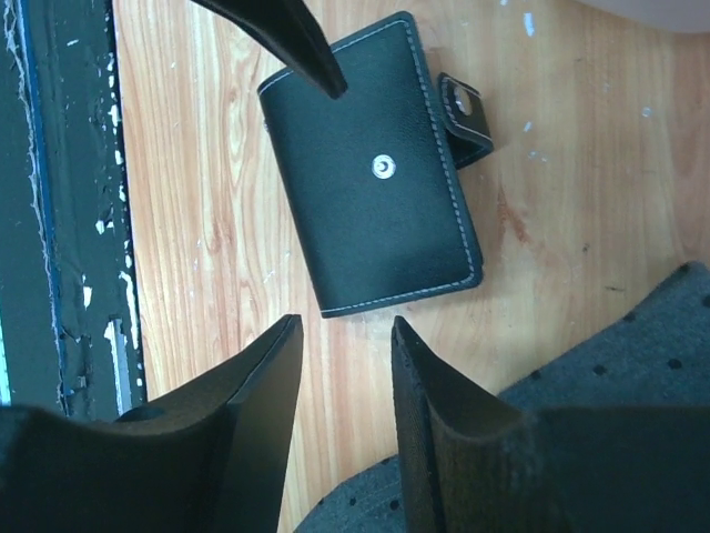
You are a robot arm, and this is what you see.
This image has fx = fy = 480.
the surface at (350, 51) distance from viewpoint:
7.2 inches
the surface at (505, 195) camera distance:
7.5 inches
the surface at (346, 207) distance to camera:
7.6 inches
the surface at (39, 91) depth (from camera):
11.1 inches
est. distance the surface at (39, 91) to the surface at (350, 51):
8.3 inches
